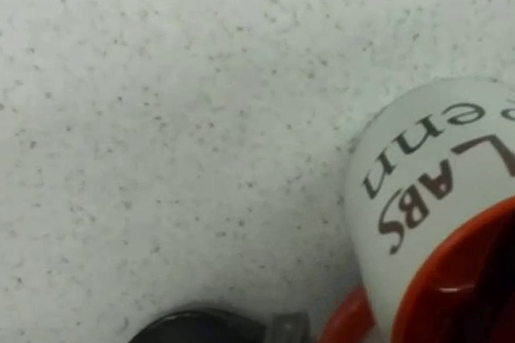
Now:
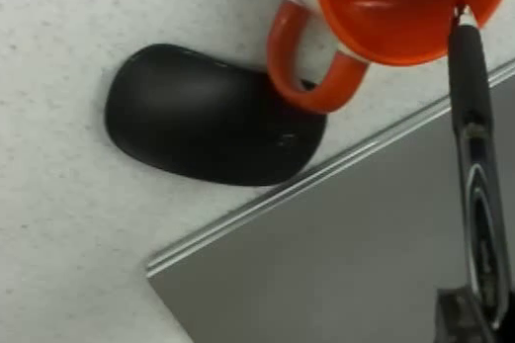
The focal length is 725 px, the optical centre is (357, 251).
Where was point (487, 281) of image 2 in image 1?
moved
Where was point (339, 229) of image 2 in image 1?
out of view
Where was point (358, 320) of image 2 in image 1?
out of view
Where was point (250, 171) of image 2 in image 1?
out of view
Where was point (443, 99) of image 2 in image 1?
out of view
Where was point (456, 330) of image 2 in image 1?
on the gripper
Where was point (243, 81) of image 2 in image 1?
out of view
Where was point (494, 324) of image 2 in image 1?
on the gripper
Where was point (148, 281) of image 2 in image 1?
out of view
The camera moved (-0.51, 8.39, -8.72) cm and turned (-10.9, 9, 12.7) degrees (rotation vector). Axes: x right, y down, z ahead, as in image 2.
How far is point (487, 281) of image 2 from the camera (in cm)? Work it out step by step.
Same point in image 1: it moved, so can't triangulate
Depth ≈ 16.5 cm
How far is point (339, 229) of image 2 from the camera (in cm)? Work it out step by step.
Same point in image 1: out of view, so can't triangulate
Depth ≈ 42.6 cm
